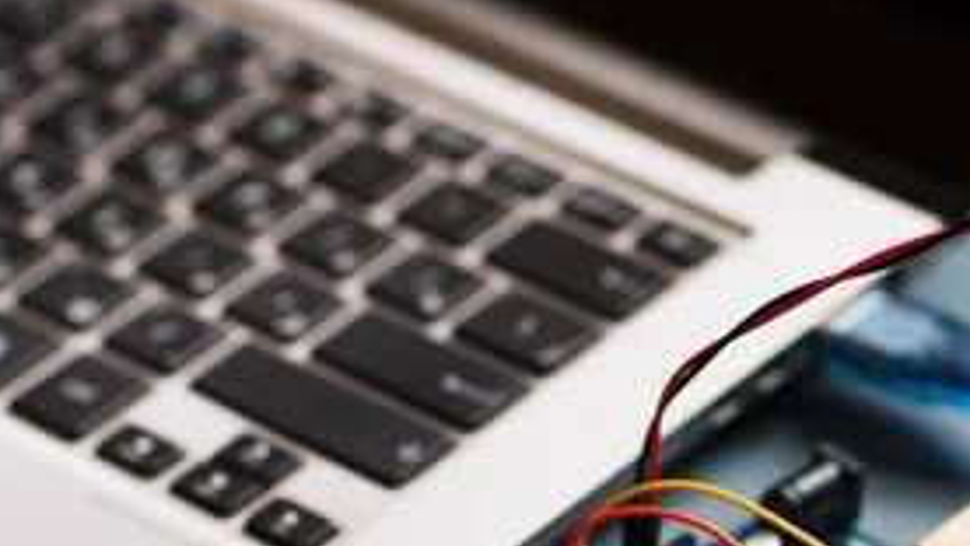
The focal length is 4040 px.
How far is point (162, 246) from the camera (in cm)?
68.9
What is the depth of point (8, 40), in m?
0.752
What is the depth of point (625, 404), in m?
0.659
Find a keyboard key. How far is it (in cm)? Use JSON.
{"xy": [323, 418], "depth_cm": 65.1}
